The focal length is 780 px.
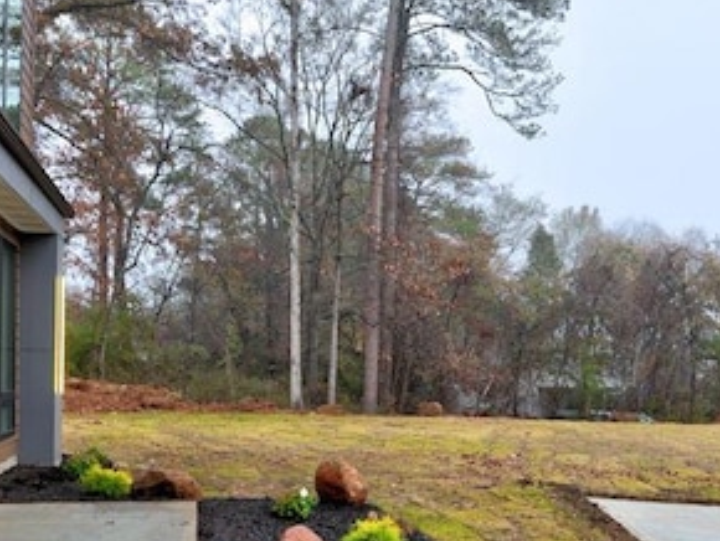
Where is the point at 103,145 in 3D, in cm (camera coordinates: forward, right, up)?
(1638, -473, 228)

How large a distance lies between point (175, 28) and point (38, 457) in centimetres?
1070

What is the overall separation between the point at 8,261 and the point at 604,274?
13.9 m

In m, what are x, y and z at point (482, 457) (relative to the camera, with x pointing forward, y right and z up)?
(8.81, 1.43, -2.18)

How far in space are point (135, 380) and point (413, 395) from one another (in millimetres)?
5973

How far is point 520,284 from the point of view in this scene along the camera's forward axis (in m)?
18.3

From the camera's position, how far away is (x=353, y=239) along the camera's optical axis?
1951cm

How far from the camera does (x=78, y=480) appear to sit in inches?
259

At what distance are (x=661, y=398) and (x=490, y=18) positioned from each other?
31.0 ft

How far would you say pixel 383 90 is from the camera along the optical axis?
17328mm

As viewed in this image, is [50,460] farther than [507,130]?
No

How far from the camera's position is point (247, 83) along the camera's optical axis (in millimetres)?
17971

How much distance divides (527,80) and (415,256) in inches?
179

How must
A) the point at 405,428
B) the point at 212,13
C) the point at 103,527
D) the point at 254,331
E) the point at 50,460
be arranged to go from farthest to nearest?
the point at 254,331 > the point at 212,13 > the point at 405,428 > the point at 50,460 > the point at 103,527

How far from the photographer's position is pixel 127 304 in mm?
18392

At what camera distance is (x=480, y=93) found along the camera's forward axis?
18.0 m

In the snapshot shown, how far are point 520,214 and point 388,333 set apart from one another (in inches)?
261

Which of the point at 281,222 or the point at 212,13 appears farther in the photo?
the point at 281,222

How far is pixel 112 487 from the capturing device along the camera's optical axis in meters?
5.93

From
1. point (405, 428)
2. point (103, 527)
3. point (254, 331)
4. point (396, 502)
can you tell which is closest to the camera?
point (103, 527)

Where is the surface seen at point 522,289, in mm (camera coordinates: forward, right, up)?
(18235, 3870, -442)

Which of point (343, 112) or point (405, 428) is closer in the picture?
point (405, 428)

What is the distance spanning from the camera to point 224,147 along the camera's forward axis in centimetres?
1980
